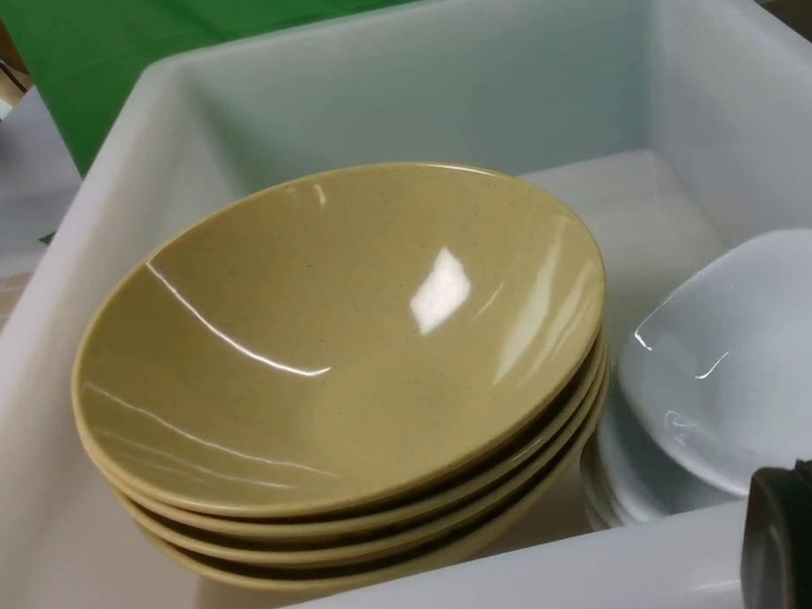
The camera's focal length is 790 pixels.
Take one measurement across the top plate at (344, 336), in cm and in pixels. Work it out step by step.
Real size ≈ 21.1 cm
Edge pixels: (77, 418), (601, 265)
Size in pixels = √((601 − 77)² + (418 − 265)²) = 546 px
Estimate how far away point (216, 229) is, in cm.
40.4
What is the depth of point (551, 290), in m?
0.369
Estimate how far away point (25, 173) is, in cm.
93.7
